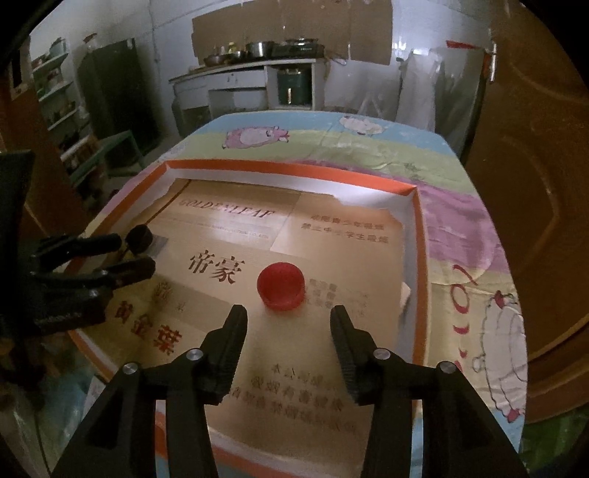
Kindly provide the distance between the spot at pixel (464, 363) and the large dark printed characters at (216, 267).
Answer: 20.0 cm
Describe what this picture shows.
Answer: A black two-fingered gripper reaches toward a round red object in a shallow tray lined with Chinese-printed cardboard, on a table with a pastel cartoon-print cover, while another black device reaches in from the left.
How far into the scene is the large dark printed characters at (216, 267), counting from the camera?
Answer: 17.0 cm
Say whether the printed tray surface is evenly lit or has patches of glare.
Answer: It has patches of glare
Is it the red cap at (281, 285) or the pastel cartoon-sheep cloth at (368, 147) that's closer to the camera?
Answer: The red cap
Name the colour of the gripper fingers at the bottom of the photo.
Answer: Black
